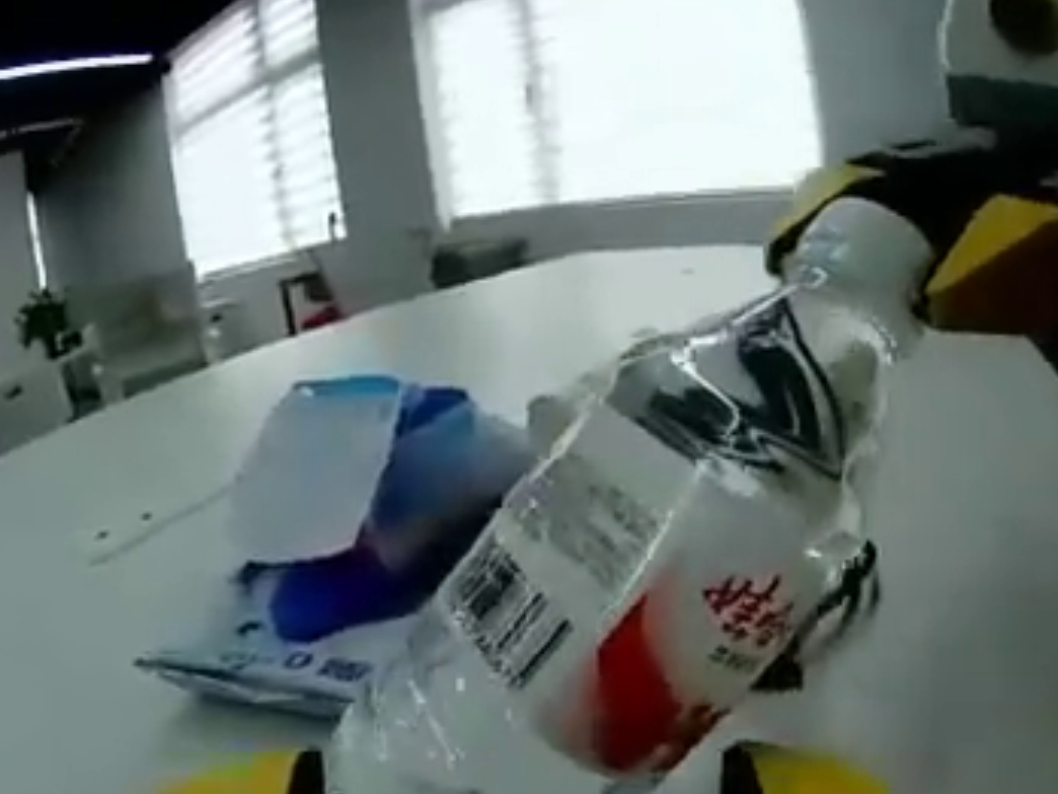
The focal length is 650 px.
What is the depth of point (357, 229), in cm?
324.3
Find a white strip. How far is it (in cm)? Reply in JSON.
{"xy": [53, 68], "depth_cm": 261.7}
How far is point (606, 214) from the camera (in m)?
2.556
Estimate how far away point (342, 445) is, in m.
0.269
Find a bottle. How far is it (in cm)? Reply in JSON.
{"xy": [649, 570], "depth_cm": 8.6}
